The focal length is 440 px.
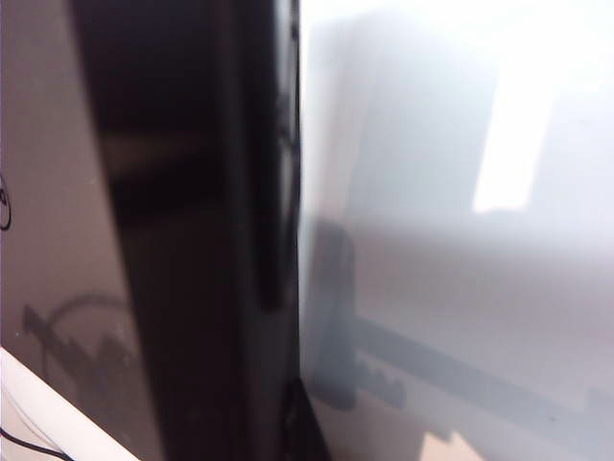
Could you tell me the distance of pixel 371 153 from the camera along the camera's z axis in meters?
0.12

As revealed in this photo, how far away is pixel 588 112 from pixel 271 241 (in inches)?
2.96

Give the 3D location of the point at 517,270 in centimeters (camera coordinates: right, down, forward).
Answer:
(4.6, 0.9, 9.9)

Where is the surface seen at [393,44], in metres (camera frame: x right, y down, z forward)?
(0.019, -0.044, 0.105)

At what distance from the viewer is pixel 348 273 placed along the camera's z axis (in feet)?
0.42

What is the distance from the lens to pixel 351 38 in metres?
0.11

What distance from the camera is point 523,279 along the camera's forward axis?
98 millimetres

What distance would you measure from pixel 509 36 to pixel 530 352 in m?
0.07

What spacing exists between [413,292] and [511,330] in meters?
0.03

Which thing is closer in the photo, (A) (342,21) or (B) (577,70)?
(B) (577,70)

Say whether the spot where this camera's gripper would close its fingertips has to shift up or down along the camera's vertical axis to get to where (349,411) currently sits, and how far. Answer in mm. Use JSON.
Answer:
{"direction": "down", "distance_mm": 21}

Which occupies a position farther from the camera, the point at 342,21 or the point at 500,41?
the point at 342,21

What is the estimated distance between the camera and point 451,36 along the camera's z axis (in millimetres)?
96

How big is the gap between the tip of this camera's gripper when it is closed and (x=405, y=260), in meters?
0.05

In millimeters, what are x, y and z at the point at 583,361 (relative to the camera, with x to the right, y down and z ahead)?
(58, 28, 94)

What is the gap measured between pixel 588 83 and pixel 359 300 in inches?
3.03

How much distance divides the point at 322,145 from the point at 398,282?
0.04 metres

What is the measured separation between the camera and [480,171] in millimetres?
99

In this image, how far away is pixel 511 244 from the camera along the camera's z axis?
0.10 metres

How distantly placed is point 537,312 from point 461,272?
0.060ft

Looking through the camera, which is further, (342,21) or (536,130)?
(342,21)

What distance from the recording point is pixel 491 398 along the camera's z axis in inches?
4.28

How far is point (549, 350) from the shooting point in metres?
0.10

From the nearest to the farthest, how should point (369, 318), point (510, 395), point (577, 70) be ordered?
point (577, 70) → point (510, 395) → point (369, 318)

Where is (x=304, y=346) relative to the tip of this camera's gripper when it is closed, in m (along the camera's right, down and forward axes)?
(0.006, 0.003, 0.052)

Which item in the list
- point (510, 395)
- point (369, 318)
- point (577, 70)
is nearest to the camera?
point (577, 70)
